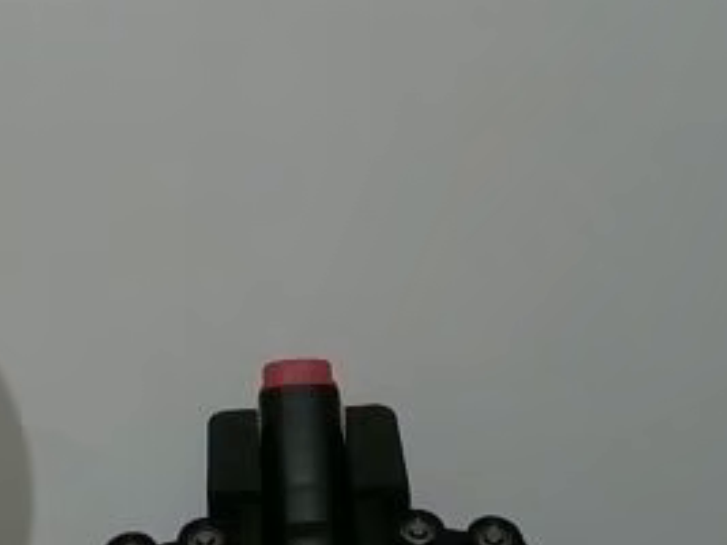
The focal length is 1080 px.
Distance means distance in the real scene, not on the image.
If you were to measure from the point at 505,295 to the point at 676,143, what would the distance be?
52 millimetres

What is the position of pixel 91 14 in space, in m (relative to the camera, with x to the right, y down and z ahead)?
(-0.060, -0.057, 0.228)

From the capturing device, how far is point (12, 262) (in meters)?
0.205

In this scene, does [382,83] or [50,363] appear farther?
[382,83]

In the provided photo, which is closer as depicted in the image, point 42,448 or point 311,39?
point 42,448

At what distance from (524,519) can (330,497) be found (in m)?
0.058

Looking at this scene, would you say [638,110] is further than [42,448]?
Yes

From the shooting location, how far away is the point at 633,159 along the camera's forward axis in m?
0.226

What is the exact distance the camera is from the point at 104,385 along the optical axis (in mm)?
198

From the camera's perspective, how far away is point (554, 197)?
222mm

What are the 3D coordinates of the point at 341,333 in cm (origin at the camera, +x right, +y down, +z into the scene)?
(-0.4, 1.1, 20.7)

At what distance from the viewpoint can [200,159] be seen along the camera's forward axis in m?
0.218

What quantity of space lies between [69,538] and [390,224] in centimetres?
8.4

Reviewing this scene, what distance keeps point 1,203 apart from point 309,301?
0.211 feet

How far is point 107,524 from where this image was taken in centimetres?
19.0

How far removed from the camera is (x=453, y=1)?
23.7cm

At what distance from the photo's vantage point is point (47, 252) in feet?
0.678

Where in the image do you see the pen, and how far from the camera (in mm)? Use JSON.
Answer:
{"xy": [295, 404], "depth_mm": 156}
